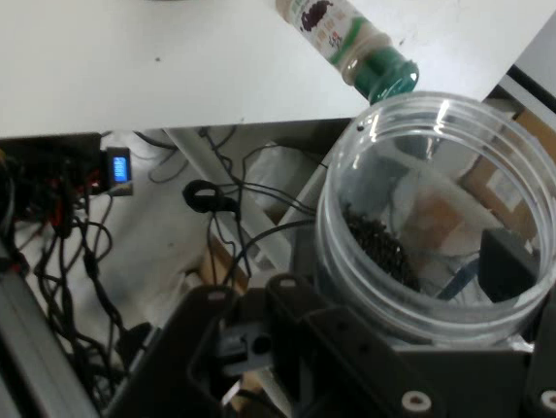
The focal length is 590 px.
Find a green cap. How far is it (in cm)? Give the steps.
Position in the image: (385, 75)
Edges: (354, 83), (414, 64)
Apparent size = √((414 - 354)² + (83 - 64)²) = 63 px
Physical size ≈ 3.7 cm
Distance = focal length · physical size / apparent size = 590 · 3.7 / 63 = 34.7 cm
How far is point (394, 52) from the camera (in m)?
0.348
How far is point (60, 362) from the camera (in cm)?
51.6
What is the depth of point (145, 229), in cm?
147.6
